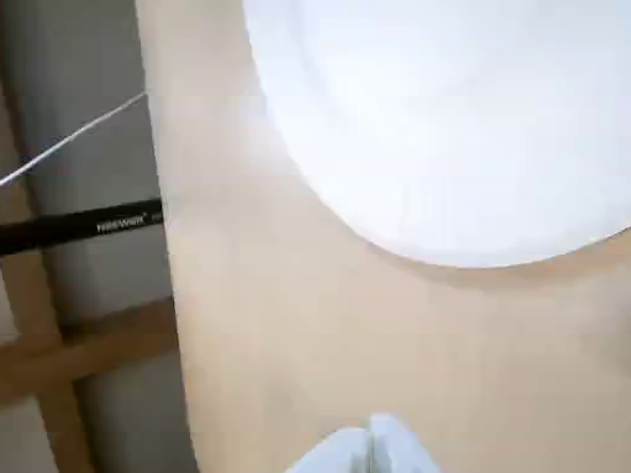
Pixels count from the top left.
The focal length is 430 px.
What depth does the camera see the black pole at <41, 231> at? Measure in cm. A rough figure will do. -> Roughly 36 cm
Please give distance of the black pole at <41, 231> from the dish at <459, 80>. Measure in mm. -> Roughly 374 mm
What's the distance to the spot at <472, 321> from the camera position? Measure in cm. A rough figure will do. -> Roughly 14 cm
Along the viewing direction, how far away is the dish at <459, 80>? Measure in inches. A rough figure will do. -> Roughly 5 in
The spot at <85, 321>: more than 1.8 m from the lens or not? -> No
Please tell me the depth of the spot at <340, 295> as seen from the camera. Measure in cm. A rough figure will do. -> Roughly 19 cm
